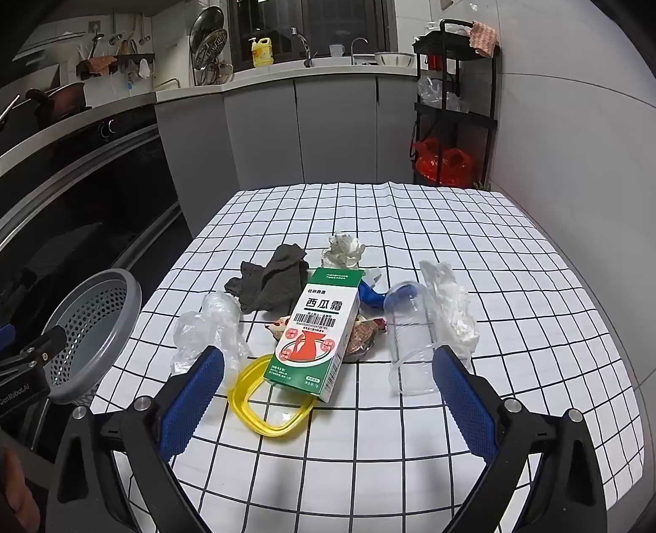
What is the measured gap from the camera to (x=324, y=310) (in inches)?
8.44

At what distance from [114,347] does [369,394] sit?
0.31m

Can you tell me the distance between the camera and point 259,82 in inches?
35.77

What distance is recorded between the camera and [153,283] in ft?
2.19

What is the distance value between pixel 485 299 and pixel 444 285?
100 millimetres

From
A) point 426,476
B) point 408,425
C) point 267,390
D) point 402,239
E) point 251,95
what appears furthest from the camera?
point 251,95

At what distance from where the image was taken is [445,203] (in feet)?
1.61

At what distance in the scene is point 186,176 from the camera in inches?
32.09

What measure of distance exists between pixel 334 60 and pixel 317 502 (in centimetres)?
177.4

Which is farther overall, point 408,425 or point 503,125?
point 503,125

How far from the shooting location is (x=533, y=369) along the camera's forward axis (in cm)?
19.2

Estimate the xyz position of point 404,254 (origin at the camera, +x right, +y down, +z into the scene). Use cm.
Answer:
(10.9, -1.8, 35.8)

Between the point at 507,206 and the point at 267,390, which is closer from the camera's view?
the point at 267,390

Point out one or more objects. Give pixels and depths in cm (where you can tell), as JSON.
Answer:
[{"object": "yellow plastic ring", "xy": [242, 399]}, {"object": "yellow detergent bottle", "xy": [261, 51]}, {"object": "crumpled clear bag", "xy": [205, 327]}, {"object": "clear plastic cup", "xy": [411, 332]}, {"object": "dark grey rag", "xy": [272, 282], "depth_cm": 27.5}, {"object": "black shelf cart", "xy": [458, 117], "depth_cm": 63.5}]

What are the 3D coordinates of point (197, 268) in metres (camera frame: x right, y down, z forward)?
(-0.203, 0.000, 0.367)

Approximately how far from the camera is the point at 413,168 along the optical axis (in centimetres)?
107.0

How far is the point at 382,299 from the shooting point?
27.2 centimetres

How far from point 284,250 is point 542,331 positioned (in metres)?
0.33
